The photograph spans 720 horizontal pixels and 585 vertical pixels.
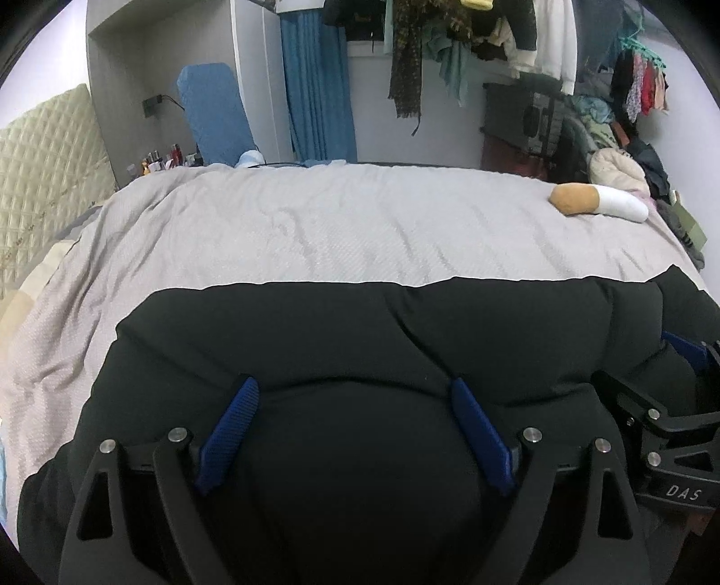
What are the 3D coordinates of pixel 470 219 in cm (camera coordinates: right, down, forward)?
(19.4, -13.8, 41.7)

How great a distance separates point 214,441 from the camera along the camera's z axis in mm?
72

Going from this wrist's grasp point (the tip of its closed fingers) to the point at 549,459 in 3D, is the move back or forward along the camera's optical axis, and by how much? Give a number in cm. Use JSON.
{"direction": "back", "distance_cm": 7.5}

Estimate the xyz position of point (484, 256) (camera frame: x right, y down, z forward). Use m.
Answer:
(0.185, -0.065, 0.355)

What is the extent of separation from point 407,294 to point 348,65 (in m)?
1.985

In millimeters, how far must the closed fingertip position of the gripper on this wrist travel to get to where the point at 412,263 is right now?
249

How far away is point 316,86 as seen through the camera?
54.37 inches

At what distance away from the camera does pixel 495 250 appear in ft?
1.190

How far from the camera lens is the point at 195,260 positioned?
379 millimetres

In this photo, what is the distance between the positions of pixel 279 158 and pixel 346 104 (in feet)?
2.084

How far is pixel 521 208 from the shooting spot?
0.446 meters

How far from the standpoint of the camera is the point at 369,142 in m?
1.812

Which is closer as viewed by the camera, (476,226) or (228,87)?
(476,226)

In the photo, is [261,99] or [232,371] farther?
[261,99]

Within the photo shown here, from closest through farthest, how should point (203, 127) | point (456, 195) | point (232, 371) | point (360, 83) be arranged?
point (232, 371), point (456, 195), point (203, 127), point (360, 83)

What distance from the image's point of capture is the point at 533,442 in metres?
0.065

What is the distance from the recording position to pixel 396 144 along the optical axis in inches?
71.73

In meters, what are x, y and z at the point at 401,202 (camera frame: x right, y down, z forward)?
(0.084, -0.175, 0.459)

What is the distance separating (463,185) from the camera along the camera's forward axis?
0.512 metres

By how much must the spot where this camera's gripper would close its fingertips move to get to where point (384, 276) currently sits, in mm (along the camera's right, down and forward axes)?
(39, -67, 209)

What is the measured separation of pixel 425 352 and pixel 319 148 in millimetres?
1949

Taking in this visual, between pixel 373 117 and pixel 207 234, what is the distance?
5.786 ft

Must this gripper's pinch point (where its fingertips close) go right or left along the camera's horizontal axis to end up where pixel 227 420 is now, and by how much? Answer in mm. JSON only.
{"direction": "left", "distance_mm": 43}

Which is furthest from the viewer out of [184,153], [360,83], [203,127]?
[360,83]

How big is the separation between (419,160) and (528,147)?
91.1cm

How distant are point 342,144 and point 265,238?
165.8cm
